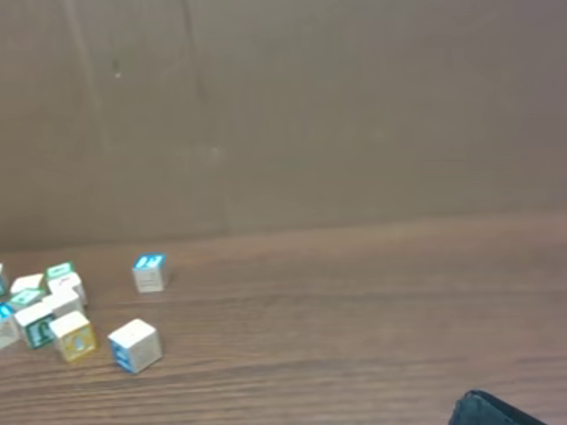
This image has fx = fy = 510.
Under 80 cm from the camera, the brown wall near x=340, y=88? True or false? True
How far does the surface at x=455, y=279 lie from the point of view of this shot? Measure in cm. 49.2 cm
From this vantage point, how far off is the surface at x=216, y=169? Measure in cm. 63.1 cm
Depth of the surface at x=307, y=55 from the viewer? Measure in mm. 571 mm
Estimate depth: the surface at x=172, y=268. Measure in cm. 58.4 cm
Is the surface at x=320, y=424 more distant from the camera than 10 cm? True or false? True
